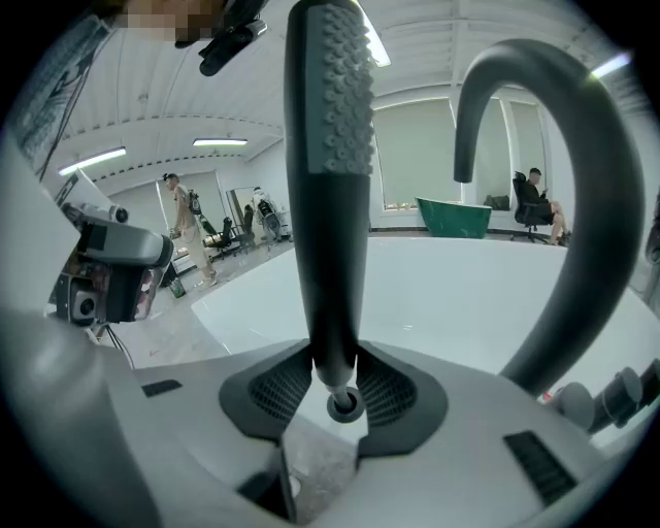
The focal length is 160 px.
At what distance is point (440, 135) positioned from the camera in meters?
2.097

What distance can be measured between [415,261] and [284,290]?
606 mm

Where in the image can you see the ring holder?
(344, 404)

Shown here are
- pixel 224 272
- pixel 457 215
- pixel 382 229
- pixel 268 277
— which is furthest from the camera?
pixel 382 229

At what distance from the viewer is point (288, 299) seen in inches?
20.78

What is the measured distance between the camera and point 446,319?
2.193 feet

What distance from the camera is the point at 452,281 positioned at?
24.71 inches

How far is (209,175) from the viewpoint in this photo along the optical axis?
11.523 feet

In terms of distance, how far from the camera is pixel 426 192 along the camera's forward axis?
2.730 m

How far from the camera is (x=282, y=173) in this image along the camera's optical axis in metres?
3.886

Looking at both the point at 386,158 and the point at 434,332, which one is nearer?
the point at 434,332

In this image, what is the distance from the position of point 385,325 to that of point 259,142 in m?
5.287

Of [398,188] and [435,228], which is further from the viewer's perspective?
[398,188]

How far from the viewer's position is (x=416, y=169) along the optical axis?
2642 mm

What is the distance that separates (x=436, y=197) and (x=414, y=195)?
0.466 metres

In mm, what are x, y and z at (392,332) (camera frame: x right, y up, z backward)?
(330, -388, -790)

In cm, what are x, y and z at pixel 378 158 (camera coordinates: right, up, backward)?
(97.8, 221.7, -287.1)

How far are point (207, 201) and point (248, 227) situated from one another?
66.54 inches
